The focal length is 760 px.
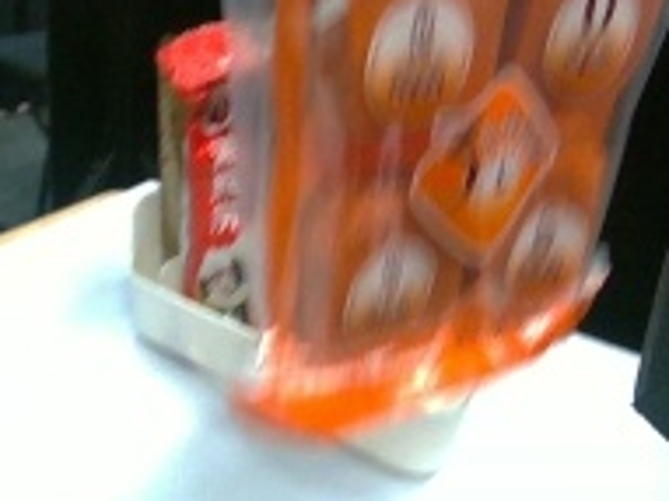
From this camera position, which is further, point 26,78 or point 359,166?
point 26,78

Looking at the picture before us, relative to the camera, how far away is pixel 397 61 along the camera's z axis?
24.9cm

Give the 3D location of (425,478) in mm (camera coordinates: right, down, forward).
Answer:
(47, 122, 424)

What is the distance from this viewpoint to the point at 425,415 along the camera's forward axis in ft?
1.289

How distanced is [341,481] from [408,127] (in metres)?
0.221

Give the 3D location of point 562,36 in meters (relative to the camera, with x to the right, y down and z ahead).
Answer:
(0.078, -0.075, 0.281)

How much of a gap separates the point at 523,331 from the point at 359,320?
0.080m

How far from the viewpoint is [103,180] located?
5.282 feet

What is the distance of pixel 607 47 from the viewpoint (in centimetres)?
29.2

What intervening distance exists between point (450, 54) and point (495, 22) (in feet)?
0.066

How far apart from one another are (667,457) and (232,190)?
0.969ft

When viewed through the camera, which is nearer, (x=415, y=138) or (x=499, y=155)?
(x=415, y=138)

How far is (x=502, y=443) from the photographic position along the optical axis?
462 millimetres

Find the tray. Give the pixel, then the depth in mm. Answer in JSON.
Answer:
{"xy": [190, 320], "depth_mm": 446}

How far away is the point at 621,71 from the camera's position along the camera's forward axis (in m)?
0.302

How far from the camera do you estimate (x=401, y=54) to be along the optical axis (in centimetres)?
24.9

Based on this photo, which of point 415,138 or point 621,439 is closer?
point 415,138

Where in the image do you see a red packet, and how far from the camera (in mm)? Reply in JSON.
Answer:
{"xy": [201, 152], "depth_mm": 418}

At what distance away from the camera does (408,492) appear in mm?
412
